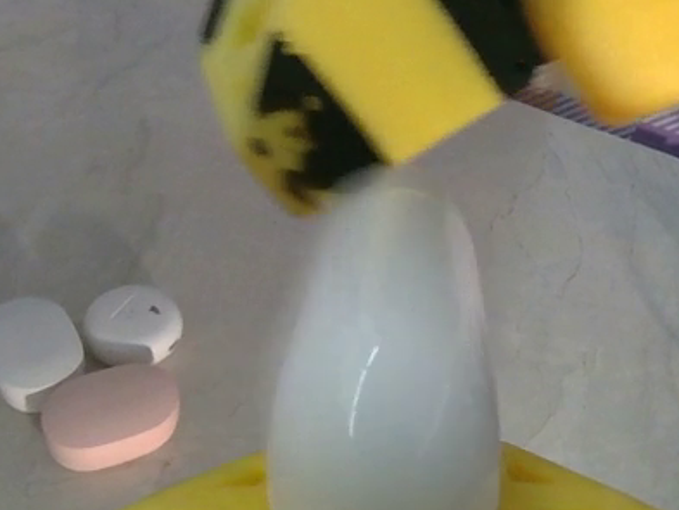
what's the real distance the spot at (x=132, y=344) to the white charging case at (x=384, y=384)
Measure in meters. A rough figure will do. 0.31 meters
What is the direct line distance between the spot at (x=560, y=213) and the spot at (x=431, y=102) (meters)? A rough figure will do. 0.44 meters
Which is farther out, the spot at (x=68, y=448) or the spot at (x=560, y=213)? The spot at (x=560, y=213)
